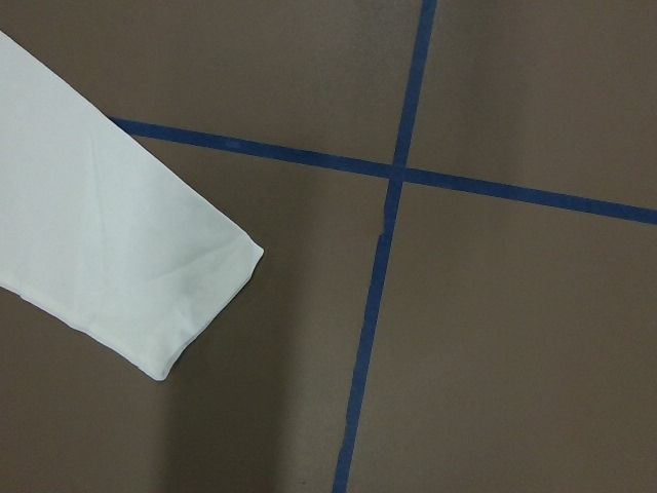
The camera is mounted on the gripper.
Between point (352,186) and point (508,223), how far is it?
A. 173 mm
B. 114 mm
B.
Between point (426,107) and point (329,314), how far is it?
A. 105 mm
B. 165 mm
B.
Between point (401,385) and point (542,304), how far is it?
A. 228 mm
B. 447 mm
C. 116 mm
C.
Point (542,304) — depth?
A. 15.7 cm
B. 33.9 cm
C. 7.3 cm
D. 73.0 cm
B.
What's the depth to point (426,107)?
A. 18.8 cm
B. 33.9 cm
B.
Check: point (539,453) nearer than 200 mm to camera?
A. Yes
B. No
B.
